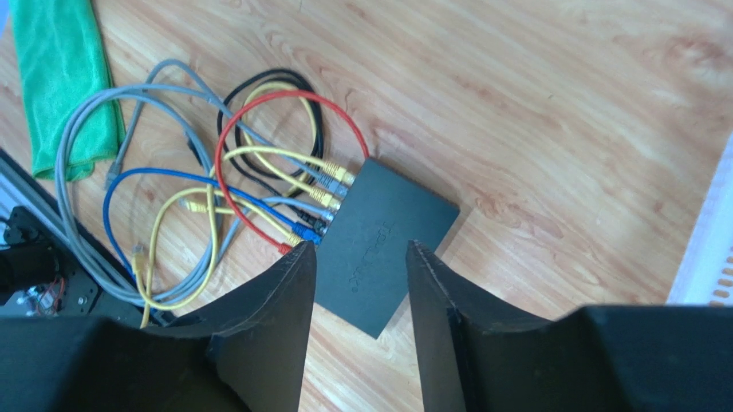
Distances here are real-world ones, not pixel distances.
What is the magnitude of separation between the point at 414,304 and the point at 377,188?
0.753 ft

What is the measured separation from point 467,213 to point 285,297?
29.4 cm

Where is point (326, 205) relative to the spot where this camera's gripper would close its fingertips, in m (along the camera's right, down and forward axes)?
(-0.035, -0.016, 0.224)

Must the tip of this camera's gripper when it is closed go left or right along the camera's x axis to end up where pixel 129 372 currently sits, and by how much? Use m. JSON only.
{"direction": "left", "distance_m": 0.023}

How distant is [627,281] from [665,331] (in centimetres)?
36.0

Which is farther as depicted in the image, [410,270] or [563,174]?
[563,174]

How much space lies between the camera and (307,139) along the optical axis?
40.4cm

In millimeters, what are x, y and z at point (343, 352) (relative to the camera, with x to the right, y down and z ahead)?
(-21, 169, 421)

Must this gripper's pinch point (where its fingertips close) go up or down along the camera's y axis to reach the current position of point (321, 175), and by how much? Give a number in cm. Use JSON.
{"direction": "up", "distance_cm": 4.6}

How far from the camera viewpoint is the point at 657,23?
0.963 ft

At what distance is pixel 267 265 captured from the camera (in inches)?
17.36

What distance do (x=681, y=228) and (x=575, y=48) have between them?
175 millimetres

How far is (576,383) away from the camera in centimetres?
3.5

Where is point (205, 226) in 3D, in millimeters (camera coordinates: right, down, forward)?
(-197, 28, 463)

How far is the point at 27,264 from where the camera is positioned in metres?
0.499

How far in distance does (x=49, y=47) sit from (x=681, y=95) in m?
0.714

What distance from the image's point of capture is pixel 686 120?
0.968 feet

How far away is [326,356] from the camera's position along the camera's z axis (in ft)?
1.409

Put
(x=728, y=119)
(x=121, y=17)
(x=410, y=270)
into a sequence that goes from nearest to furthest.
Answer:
(x=410, y=270) → (x=728, y=119) → (x=121, y=17)

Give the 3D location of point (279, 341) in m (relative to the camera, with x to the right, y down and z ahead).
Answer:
(-0.019, 0.031, 0.084)

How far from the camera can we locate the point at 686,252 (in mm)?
304

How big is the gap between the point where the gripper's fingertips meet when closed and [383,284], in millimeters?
226

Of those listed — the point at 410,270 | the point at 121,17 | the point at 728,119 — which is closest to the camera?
the point at 410,270

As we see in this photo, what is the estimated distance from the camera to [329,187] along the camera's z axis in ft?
1.209
